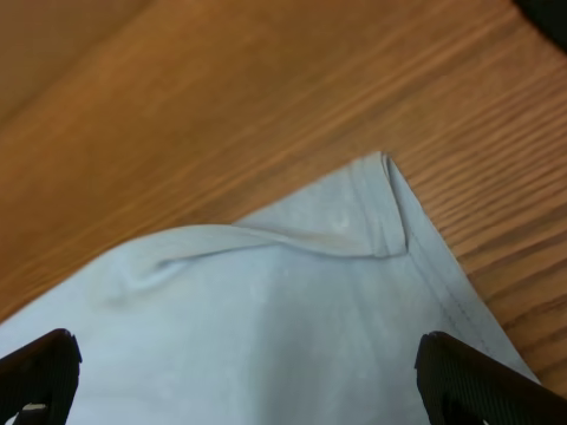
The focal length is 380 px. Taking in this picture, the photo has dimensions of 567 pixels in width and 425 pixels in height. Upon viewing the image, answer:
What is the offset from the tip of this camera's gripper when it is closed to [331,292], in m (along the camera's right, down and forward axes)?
(0.032, 0.004, 0.095)

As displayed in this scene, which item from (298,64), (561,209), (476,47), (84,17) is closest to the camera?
(561,209)

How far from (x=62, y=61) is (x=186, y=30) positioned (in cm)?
10.9

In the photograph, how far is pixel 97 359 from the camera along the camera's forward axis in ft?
0.725

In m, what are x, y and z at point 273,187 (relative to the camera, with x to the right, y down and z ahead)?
(-0.006, -0.014, 0.210)

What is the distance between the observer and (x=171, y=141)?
23.8 cm

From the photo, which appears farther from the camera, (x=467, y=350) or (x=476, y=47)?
(x=476, y=47)

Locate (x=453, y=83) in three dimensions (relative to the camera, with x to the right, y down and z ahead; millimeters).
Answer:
(82, -63, 193)

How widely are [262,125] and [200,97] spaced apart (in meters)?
0.050

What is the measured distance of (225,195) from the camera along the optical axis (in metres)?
0.218

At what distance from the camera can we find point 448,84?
0.635ft

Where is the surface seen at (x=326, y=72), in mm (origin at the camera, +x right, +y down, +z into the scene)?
(23, -78, 215)

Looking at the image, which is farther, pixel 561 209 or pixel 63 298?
pixel 63 298

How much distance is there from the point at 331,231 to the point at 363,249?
0.018 meters

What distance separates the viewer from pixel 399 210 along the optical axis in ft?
0.616

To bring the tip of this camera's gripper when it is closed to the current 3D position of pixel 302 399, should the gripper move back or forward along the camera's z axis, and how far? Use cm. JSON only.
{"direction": "forward", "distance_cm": 8.8}

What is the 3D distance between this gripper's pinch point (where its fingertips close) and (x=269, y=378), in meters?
0.106

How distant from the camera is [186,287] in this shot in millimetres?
213

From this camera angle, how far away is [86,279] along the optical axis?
23.6 centimetres

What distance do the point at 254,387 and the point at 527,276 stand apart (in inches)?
5.20

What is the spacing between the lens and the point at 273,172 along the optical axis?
0.212 metres

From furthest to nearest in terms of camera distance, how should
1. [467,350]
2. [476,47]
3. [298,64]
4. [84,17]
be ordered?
[84,17]
[298,64]
[476,47]
[467,350]

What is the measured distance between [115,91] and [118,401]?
0.204 metres

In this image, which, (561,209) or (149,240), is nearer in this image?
(561,209)

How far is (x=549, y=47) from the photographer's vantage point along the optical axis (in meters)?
0.183

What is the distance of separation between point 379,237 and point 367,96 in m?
0.075

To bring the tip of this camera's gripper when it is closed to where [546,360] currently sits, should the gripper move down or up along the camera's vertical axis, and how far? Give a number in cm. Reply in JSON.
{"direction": "down", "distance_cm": 2.4}
